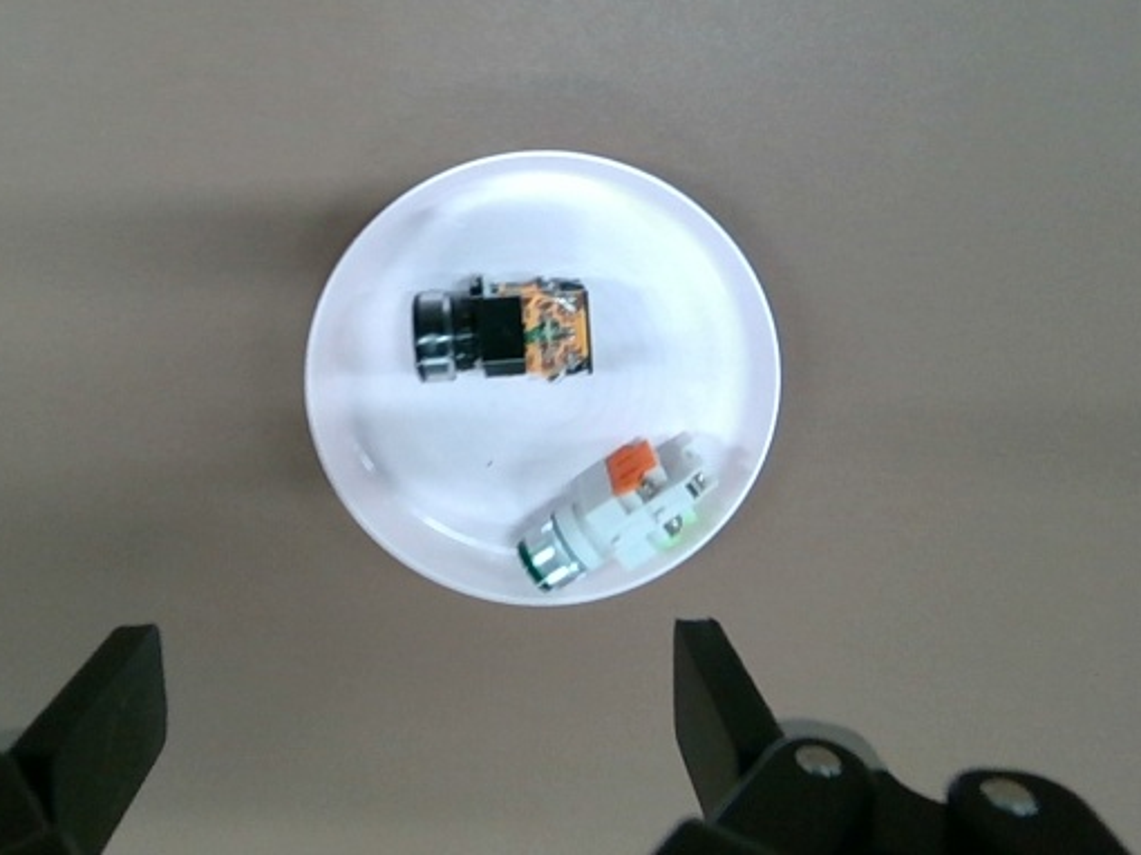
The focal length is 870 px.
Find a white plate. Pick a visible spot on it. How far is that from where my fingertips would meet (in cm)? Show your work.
Where the fingertips would meet: at (417, 636), depth ≈ 16.4 cm
White plate: at (448, 468), depth ≈ 36.3 cm
Ahead = object depth - fingertip depth = 36.3 - 16.4 = 19.9 cm
Right of the fingertips ≈ 0.0 cm
Down from the fingertips ≈ 0.2 cm
Straight-line distance = √(ahead² + right² + down²) = √(19.9² + 0.0² + 0.2²) = 19.9 cm
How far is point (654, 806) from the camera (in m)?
0.401
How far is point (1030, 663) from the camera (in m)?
0.376
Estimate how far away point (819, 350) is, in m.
0.349
